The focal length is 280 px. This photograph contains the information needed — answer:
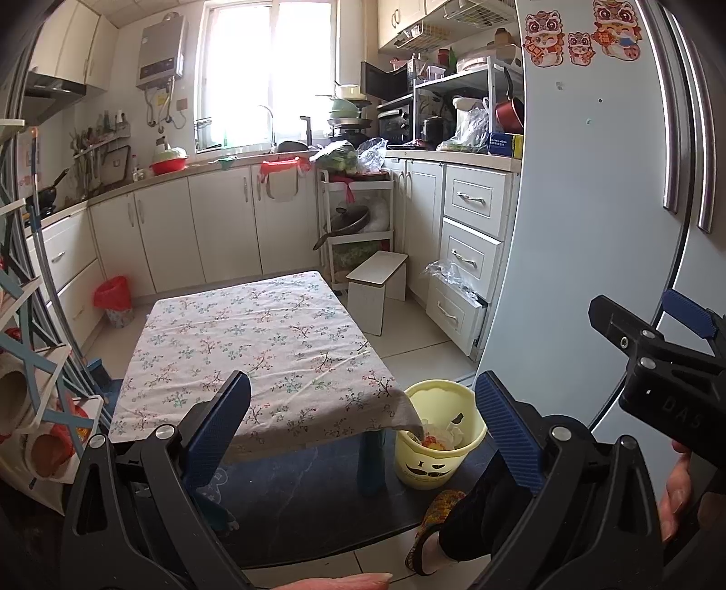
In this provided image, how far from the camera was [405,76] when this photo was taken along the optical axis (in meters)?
1.399

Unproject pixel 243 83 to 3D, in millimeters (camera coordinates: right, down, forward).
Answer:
(-871, -1564, 1491)

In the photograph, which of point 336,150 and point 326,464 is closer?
point 326,464

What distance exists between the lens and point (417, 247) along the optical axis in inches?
51.16

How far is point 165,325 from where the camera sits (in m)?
0.550

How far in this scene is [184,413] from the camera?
34.8 cm

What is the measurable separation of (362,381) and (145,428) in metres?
0.369

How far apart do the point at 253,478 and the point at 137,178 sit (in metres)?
1.805

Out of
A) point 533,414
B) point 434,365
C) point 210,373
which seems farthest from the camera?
point 434,365

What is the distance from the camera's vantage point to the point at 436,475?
54.6cm

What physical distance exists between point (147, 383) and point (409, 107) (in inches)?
67.72

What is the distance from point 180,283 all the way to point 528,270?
173.6cm

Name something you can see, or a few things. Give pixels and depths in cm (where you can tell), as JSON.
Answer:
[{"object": "yellow trash bucket", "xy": [436, 436], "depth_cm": 66.8}, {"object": "red liner", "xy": [114, 302]}, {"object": "low bench", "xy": [377, 268], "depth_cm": 125.5}]

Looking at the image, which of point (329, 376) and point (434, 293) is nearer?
point (329, 376)

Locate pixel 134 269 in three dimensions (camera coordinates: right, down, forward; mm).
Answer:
(-1385, -157, 1285)

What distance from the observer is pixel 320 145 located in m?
1.817

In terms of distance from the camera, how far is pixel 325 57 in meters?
1.556

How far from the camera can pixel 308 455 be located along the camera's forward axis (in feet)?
2.327
